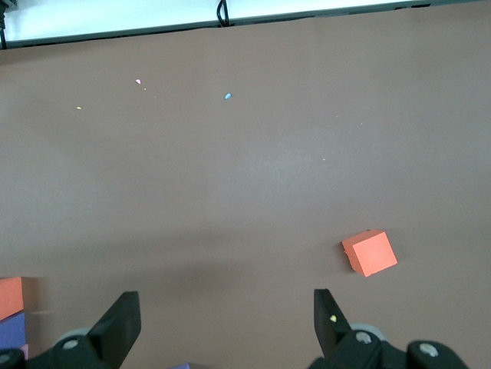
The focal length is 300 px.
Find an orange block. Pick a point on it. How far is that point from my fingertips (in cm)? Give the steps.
Where the fingertips would meet: at (227, 294), depth ~ 16.4 cm
Orange block: at (14, 291), depth ~ 54.3 cm
Forward = object depth - fingertip depth = 54.3 - 16.4 = 37.9 cm
Right of the fingertips ~ -41.9 cm
Down from the fingertips ~ 13.6 cm
Distance = sqrt(forward**2 + right**2 + down**2) = sqrt(37.9**2 + (-41.9)**2 + 13.6**2) = 58.1 cm
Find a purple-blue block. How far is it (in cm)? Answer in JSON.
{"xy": [14, 328], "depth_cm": 53.4}
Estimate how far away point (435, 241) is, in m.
0.567
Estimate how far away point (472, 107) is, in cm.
57.6
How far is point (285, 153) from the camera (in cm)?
57.2
